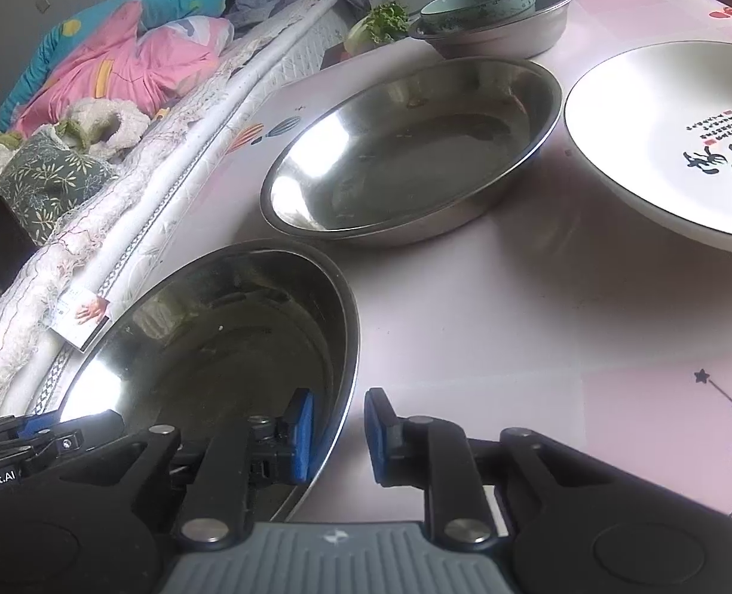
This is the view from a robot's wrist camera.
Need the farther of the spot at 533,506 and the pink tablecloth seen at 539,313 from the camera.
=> the pink tablecloth seen at 539,313
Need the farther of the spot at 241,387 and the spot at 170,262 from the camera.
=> the spot at 170,262
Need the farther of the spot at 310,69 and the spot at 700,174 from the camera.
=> the spot at 310,69
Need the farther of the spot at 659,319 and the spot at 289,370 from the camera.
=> the spot at 289,370
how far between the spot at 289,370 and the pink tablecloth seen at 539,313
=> 108 millimetres
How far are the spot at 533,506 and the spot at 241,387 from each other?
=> 155 millimetres
